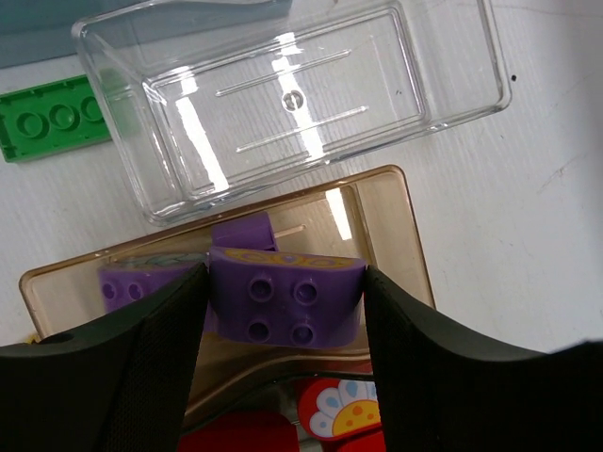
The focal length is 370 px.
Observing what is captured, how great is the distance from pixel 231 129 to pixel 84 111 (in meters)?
0.074

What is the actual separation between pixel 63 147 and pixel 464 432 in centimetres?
20.8

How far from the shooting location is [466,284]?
234 mm

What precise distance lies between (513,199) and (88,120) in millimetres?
248

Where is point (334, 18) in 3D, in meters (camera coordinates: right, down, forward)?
(0.018, -0.118, 0.202)

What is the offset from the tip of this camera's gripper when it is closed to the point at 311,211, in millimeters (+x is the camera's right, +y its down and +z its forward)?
(12, -28, 66)

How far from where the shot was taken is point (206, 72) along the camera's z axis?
19.9 cm

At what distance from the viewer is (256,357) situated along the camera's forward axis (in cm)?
18.9

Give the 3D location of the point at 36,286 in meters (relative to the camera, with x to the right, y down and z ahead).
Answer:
(-0.106, 0.022, 0.146)

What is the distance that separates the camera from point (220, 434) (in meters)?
0.192

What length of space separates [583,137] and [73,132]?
0.297 m

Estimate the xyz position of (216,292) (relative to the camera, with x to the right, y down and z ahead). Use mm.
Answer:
(-31, 22, 133)

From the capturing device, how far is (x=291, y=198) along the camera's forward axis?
0.213 metres

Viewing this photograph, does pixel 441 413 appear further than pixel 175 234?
No

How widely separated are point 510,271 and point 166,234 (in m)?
0.214

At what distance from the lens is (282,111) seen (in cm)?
20.6

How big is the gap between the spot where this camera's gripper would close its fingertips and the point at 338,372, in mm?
67

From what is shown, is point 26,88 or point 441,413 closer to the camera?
point 441,413

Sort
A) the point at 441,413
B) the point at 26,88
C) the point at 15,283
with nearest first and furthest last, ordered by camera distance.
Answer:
the point at 441,413 < the point at 26,88 < the point at 15,283

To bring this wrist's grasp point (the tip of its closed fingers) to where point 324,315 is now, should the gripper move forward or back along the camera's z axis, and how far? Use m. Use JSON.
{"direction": "back", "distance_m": 0.021}

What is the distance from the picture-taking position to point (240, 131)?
0.673ft

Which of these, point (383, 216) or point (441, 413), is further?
point (383, 216)

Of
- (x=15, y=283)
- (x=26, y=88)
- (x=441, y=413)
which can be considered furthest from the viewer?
(x=15, y=283)

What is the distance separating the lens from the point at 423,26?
8.20 inches

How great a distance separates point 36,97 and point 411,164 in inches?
8.02

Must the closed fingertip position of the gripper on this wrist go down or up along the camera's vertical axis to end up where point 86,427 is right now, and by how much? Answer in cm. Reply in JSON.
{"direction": "down", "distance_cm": 1.9}

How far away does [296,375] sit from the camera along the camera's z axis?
0.598ft
